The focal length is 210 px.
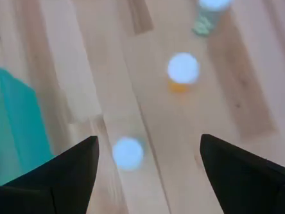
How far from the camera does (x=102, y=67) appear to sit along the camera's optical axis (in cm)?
25.1

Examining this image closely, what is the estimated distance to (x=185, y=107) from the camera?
9.39 inches

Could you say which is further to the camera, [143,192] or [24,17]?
[24,17]

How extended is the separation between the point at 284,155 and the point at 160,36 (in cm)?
18.7

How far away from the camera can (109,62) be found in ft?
0.822

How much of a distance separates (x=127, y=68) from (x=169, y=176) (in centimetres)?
13.3

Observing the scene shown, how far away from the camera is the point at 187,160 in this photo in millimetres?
233

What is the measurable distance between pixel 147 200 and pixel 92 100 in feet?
0.430

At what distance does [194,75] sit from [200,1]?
7.1cm

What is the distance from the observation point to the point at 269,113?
9.10 inches

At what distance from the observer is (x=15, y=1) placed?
0.270m

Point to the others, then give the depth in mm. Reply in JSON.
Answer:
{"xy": [183, 67], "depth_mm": 181}

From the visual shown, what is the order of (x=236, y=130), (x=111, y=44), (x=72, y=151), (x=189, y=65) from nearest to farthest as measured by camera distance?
(x=72, y=151) → (x=189, y=65) → (x=236, y=130) → (x=111, y=44)

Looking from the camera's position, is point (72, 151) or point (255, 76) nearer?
point (72, 151)

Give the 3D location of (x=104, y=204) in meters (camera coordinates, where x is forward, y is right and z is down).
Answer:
(0.235, -0.043, 0.112)

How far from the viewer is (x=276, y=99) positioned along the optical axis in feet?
0.761

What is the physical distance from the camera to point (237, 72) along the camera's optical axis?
23.8cm

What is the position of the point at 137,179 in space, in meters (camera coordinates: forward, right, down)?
(0.235, -0.006, 0.082)
